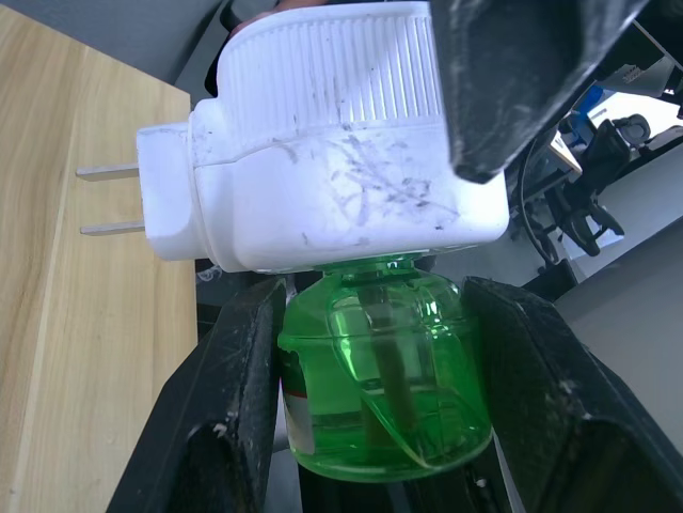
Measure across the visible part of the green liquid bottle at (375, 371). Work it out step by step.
Physical size ≈ 3.7 cm
Edge pixels: (284, 385), (476, 356)
Size in the image = √((476 − 284)² + (385 − 356)²) = 194 px
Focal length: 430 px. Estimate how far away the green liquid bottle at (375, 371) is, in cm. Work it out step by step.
Distance from the camera = focal length × physical size / size in the image = 430 × 3.7 / 194 = 8.2 cm
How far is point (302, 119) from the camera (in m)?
0.074
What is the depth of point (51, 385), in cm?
24.5
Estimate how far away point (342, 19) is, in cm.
7.4
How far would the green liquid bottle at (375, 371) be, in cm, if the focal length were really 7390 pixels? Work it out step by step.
Distance from the camera = focal length × physical size / size in the image = 7390 × 3.7 / 194 = 140.9 cm
